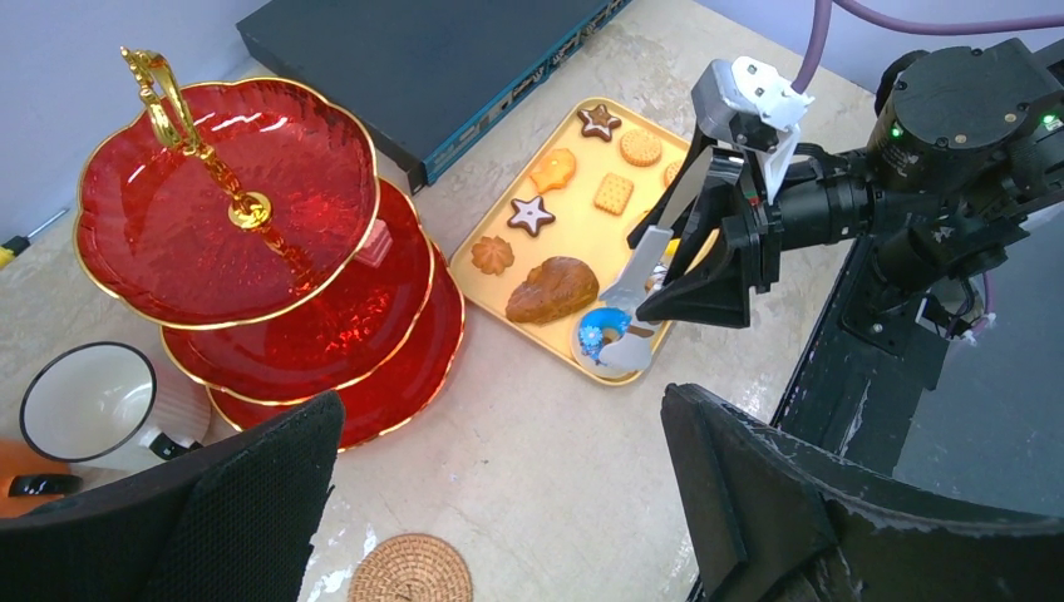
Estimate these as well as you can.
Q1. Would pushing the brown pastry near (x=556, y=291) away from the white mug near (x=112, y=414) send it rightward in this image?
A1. yes

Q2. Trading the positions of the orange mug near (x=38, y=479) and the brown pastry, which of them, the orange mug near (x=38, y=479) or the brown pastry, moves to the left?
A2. the brown pastry

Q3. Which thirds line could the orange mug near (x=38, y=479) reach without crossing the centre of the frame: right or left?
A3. left

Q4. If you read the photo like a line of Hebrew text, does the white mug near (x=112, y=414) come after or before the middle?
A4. after

